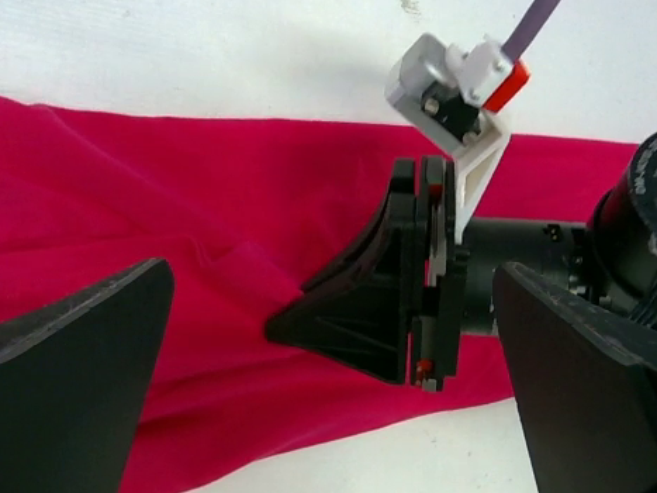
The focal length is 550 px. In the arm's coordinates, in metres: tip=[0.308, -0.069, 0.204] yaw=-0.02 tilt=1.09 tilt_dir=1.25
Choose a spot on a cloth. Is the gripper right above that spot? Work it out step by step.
Cloth: at (34, 200)
Spot straight below the gripper: (183, 273)
Gap right in the image ≈ -0.073 m
Gap up in the image ≈ 0.034 m
Image right, in the arm's axes = (cos(yaw), sin(yaw)) = (cos(-0.02), sin(-0.02)) = (1.000, -0.020)
Image up, in the arm's axes = (-sin(yaw), cos(yaw)) = (0.020, 1.000)
Move = gap right * image right + gap up * image up = -0.073 * (1.000, -0.020) + 0.034 * (0.020, 1.000) = (-0.072, 0.035) m
Goal = tip + move = (0.308, -0.069) + (-0.072, 0.035) = (0.236, -0.034) m
Length of the move = sqrt((-0.072)^2 + 0.035^2) = 0.080 m
Lined up (within 0.02 m)? 0.080 >= 0.02, so no
